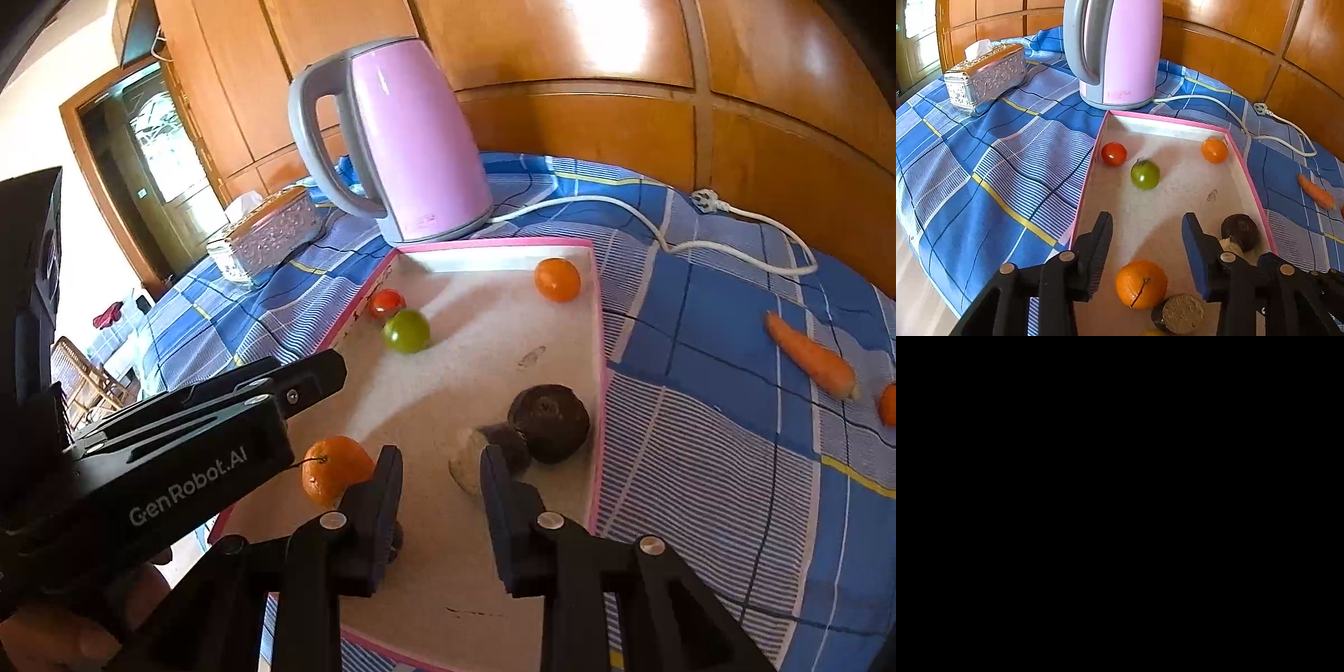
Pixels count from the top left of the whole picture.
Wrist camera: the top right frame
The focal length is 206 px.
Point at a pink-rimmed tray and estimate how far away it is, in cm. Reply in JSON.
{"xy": [1245, 171], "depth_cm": 24.5}
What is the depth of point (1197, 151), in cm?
29.4
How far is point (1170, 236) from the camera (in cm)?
19.5
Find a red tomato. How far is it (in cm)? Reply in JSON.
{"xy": [1114, 153], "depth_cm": 23.7}
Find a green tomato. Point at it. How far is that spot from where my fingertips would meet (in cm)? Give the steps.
Where the fingertips would meet: pixel (1145, 216), depth ~ 13.1 cm
Green tomato: pixel (1145, 175), depth ~ 21.1 cm
Forward = object depth - fingertip depth = 21.1 - 13.1 = 8.0 cm
Right of the fingertips ~ 0.0 cm
Down from the fingertips ~ -2.2 cm
Straight-line distance = sqrt(forward**2 + right**2 + down**2) = sqrt(8.0**2 + 0.0**2 + (-2.2)**2) = 8.3 cm
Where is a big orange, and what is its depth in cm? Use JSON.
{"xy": [1141, 283], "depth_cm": 12.8}
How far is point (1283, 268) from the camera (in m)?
0.063
